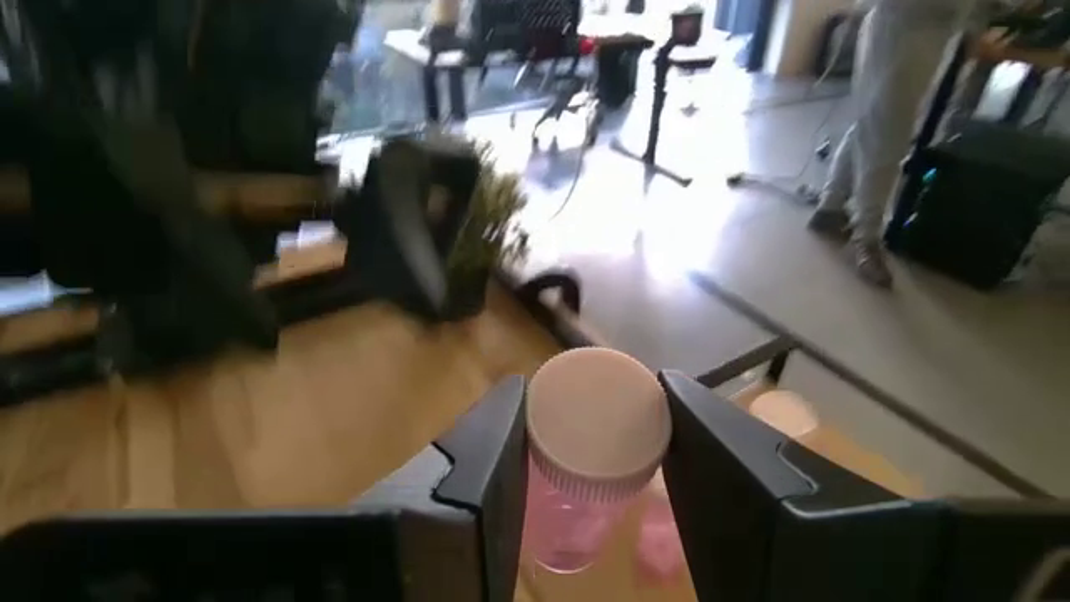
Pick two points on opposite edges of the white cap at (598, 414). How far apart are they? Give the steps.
Real span ≈ 2.7 cm
Edge pixels: (598, 348), (598, 500)
Span in the image = 500 − 348 = 152 px
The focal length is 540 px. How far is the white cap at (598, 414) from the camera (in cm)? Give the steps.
Distance from the camera = focal length × real span / span in the image = 540 × 2.7 / 152 = 9.6 cm
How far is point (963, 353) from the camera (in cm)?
198.2
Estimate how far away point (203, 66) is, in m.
0.16
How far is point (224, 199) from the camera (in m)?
0.18
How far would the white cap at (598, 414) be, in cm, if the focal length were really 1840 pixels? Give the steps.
Distance from the camera = focal length × real span / span in the image = 1840 × 2.7 / 152 = 32.7 cm
